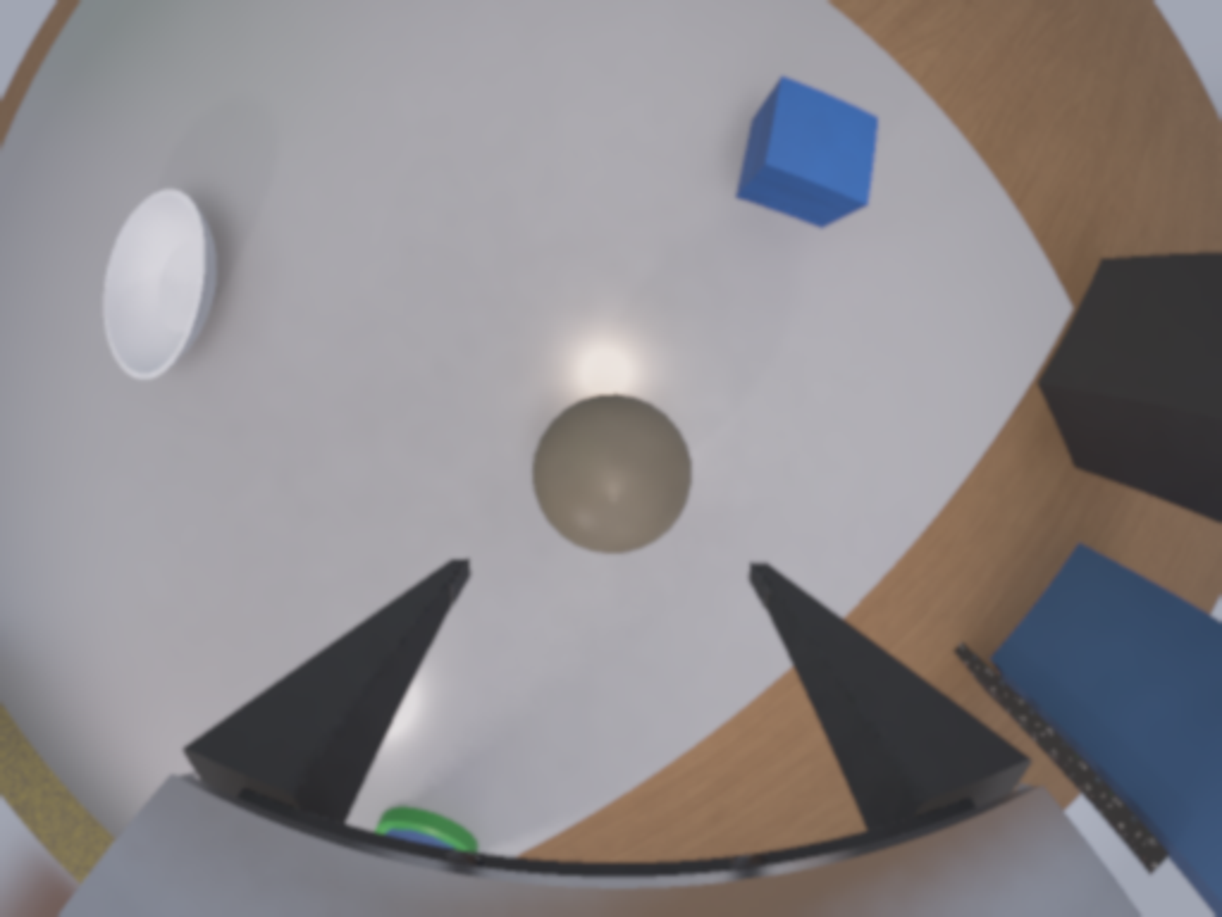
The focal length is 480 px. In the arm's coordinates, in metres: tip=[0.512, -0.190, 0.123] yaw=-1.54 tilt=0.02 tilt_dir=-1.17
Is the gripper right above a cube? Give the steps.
Cube: pixel (807, 156)
Where the gripper would land: (608, 537)
Gap right in the picture ≈ 0.079 m
Gap up in the picture ≈ 0.154 m
Picture right, in the arm's axes = (cos(yaw), sin(yaw)) = (cos(-1.54), sin(-1.54)) = (0.031, -1.000)
Picture up, in the arm's axes = (-sin(yaw), cos(yaw)) = (1.000, 0.031)
Move = gap right × picture right + gap up × picture up = 0.079 × (0.031, -1.000) + 0.154 × (1.000, 0.031) = (0.156, -0.074) m
Goal = tip + move = (0.512, -0.190) + (0.156, -0.074) = (0.668, -0.264) m
Length of the move = √(0.156² + (-0.074)²) = 0.173 m
Lined up (within 0.02 m)? 0.173 ≥ 0.02, so no
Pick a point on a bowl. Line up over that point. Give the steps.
Bowl: pixel (158, 285)
Where the gripper would land: (608, 537)
Gap right in the picture ≈ -0.294 m
Gap up in the picture ≈ 0.129 m
Picture right, in the arm's axes = (cos(yaw), sin(yaw)) = (cos(-1.54), sin(-1.54)) = (0.031, -1.000)
Picture up, in the arm's axes = (-sin(yaw), cos(yaw)) = (1.000, 0.031)
Move = gap right × picture right + gap up × picture up = -0.294 × (0.031, -1.000) + 0.129 × (1.000, 0.031) = (0.120, 0.298) m
Goal = tip + move = (0.512, -0.190) + (0.120, 0.298) = (0.632, 0.108) m
Length of the move = √(0.120² + 0.298²) = 0.321 m
Lined up to begin with (within 0.02 m)? 0.321 ≥ 0.02, so no
